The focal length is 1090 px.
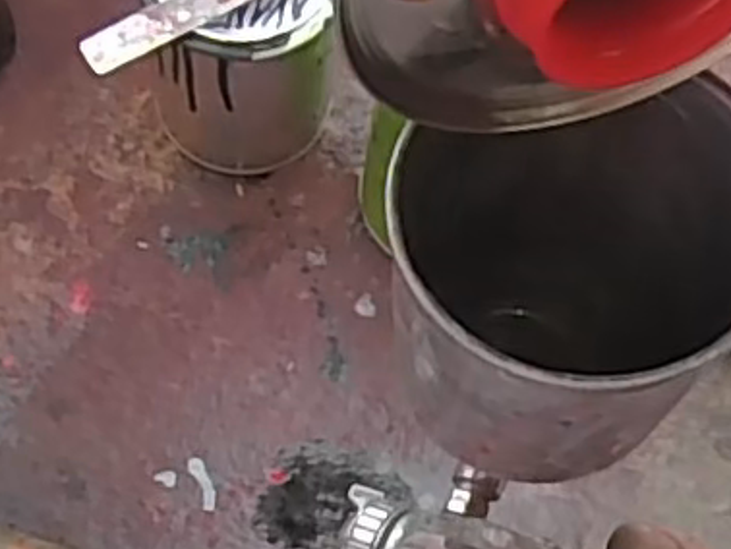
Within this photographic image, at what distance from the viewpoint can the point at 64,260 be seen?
1.965 ft

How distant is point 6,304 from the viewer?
1.921ft

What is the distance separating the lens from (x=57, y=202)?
61.2 centimetres

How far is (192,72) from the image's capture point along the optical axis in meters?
0.550

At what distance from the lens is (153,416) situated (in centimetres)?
56.5

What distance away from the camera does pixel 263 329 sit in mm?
591

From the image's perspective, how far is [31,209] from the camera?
2.000 ft

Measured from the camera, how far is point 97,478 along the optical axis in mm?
550

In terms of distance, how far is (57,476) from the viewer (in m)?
0.548
